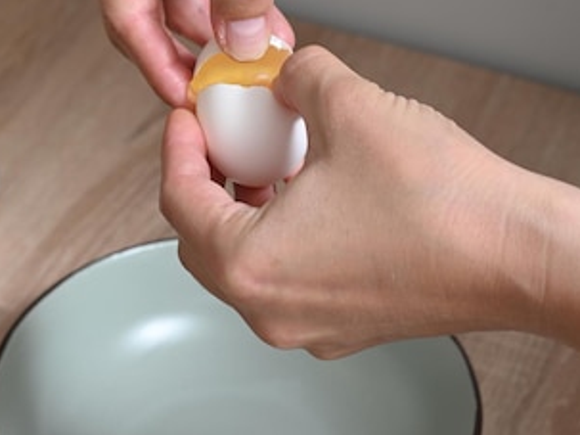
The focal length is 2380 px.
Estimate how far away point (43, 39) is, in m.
1.24
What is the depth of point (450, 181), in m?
0.85
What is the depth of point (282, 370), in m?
1.03
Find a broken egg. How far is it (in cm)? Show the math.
Location: (247, 115)
Opposite edges: (213, 41), (272, 181)
Size in the image = √((272 - 213)² + (181 - 41)²) = 152 px
Actual size ≈ 6.0 cm
Distance from the camera = focal length · actual size / size in the image = 2380 · 6.0 / 152 = 93.9 cm
